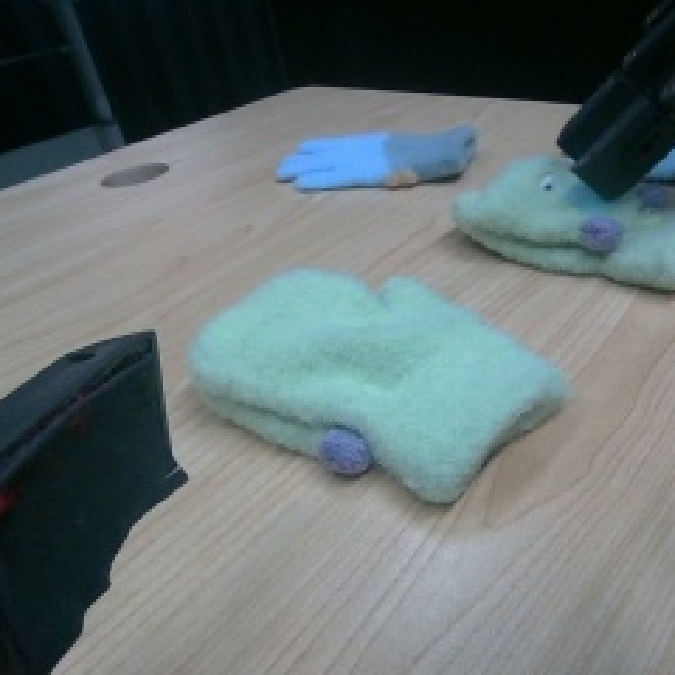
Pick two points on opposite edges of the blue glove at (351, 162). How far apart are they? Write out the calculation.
Physical size: about 12.8 cm
Edges: (279, 169), (472, 152)
Apparent size = sqrt((472 - 279)^2 + (169 - 152)^2) = 194 px
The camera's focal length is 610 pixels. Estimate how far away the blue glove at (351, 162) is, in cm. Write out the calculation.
Distance from the camera = focal length * physical size / apparent size = 610 * 12.8 / 194 = 40.2 cm
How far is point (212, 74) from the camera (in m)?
1.533
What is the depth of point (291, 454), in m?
0.190
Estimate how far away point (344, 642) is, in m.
0.138
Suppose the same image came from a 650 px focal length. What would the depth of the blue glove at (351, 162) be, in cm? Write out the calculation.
Distance from the camera = focal length * physical size / apparent size = 650 * 12.8 / 194 = 42.9 cm
